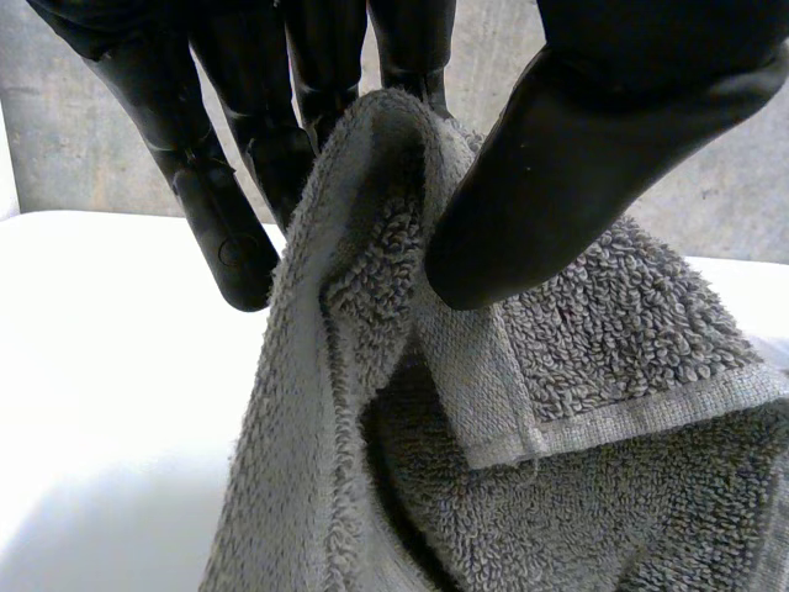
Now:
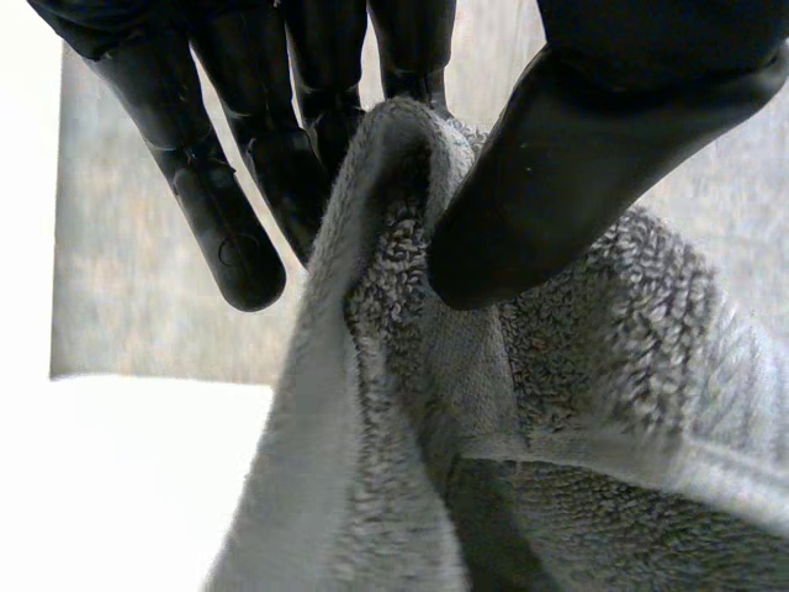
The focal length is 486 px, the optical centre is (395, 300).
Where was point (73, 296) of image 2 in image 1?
[28, 121]
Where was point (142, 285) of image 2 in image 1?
[104, 109]
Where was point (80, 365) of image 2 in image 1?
[50, 202]
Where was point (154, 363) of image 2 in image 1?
[132, 198]
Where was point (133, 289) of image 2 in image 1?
[95, 113]
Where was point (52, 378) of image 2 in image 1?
[23, 212]
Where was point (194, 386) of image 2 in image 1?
[175, 221]
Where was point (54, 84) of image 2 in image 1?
out of view
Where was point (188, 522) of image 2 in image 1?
[177, 332]
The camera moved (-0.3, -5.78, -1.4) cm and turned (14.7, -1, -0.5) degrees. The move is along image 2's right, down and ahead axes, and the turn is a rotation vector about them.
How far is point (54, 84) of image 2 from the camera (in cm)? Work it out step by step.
Same point in image 1: out of view, so can't triangulate
Depth by eye ≈ 56.2 cm
